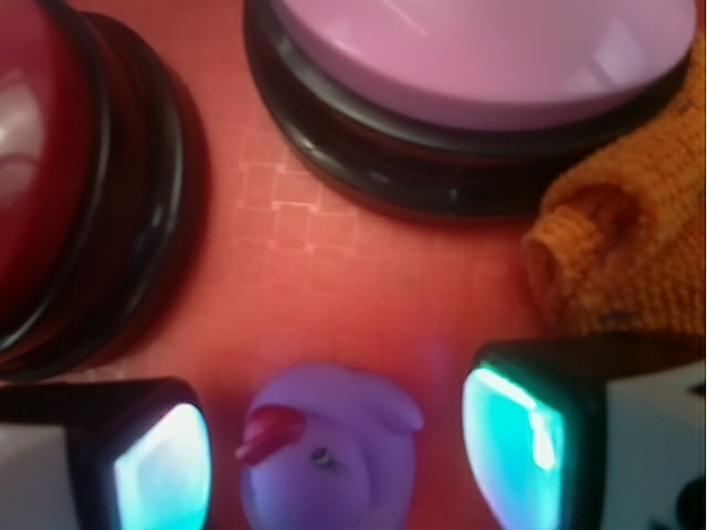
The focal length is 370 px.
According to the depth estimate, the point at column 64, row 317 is 2.4 in from the camera.
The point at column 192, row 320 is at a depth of 3.1 in.
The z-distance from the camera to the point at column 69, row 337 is 2.6 in.
